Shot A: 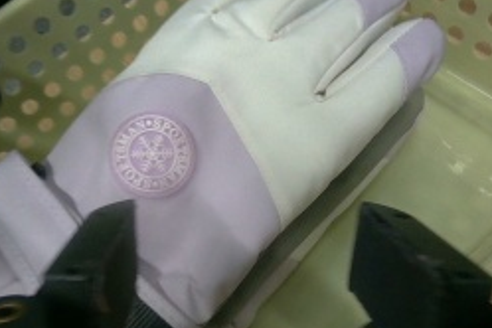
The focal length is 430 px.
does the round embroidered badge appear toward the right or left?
left
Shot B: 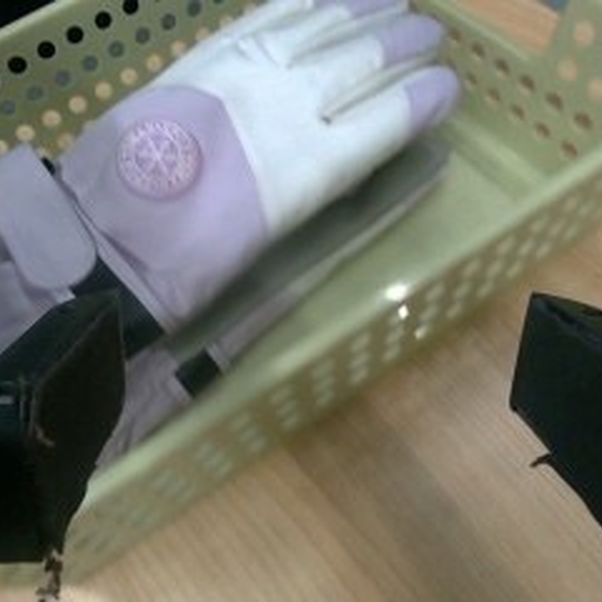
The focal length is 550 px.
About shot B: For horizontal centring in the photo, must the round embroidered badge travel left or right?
right
